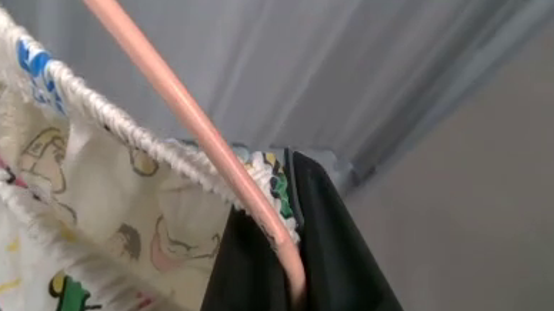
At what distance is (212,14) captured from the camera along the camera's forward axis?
1.15 m

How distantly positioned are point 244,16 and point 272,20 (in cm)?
7.1

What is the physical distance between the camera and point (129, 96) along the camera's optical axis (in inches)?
48.70

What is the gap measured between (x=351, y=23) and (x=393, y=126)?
0.47m

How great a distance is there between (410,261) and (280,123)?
581mm

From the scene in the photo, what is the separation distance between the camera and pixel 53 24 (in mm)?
998

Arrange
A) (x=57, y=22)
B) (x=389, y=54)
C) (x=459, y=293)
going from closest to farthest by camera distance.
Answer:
(x=57, y=22), (x=459, y=293), (x=389, y=54)

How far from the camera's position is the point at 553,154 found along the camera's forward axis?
3.488 ft

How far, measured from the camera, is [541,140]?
108.8cm

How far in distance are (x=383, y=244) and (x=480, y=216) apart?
310 mm

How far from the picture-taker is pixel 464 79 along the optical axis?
1.35 m

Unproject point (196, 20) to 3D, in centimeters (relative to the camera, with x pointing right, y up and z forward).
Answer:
(-20.2, 33.5, 115.3)

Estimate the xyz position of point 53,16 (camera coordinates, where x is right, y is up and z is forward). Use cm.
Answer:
(-48.8, 30.5, 98.6)

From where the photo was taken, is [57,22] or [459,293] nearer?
[57,22]

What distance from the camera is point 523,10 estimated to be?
4.107 ft

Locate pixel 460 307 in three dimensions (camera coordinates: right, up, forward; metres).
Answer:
(0.468, -0.390, 1.199)

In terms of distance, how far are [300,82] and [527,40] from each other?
0.58 metres

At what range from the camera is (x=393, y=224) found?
54.33 inches

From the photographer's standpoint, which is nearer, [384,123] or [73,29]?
[73,29]

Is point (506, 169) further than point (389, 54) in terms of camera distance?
No

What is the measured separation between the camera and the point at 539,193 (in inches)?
42.49

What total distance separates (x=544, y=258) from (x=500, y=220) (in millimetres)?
127

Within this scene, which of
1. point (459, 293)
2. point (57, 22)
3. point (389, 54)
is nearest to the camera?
point (57, 22)
